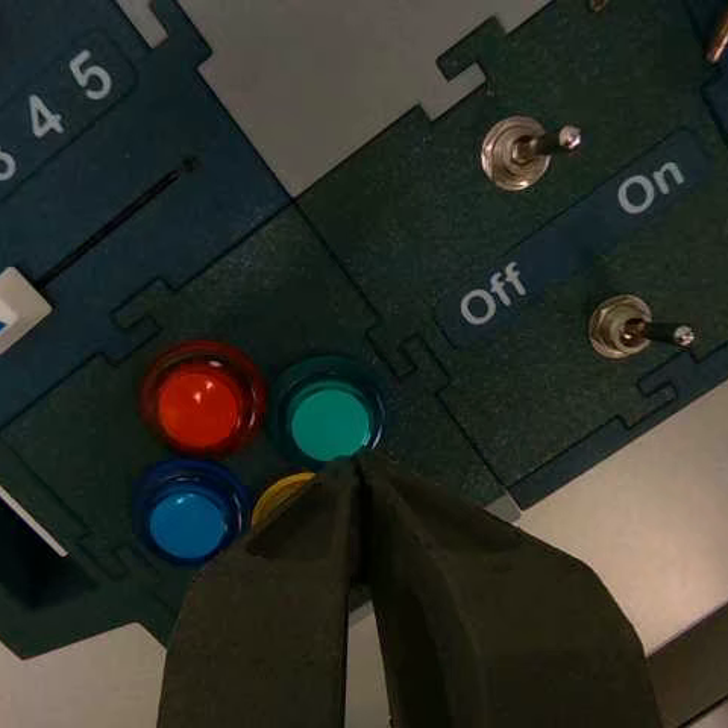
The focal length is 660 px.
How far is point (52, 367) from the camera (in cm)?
16.8
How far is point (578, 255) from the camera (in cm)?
16.5
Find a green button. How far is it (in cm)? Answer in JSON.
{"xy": [329, 423], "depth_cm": 16.7}
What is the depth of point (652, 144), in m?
0.16
